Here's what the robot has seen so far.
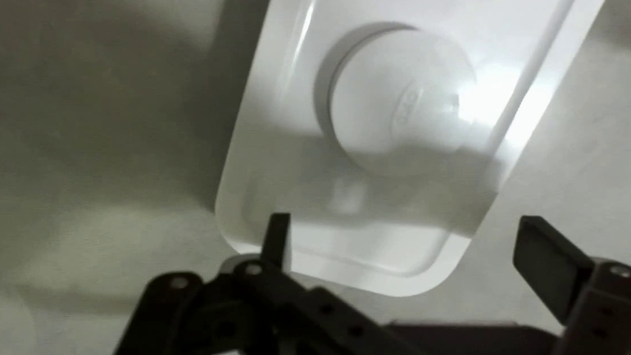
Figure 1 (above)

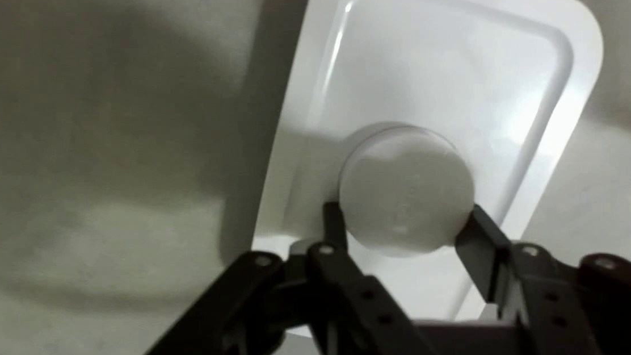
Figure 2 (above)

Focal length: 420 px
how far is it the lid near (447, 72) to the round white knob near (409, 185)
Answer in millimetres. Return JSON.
{"estimate_mm": 47}
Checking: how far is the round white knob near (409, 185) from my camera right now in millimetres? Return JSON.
{"estimate_mm": 160}
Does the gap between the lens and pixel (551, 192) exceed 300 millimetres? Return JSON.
{"estimate": false}
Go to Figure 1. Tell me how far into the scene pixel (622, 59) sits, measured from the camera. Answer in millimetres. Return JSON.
{"estimate_mm": 178}
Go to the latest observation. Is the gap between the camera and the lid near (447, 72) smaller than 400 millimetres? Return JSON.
{"estimate": true}
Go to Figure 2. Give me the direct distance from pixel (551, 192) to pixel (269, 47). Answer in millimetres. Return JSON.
{"estimate_mm": 150}
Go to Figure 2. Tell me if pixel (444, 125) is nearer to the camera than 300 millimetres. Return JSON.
{"estimate": true}
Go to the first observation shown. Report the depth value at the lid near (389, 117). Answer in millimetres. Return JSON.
{"estimate_mm": 145}
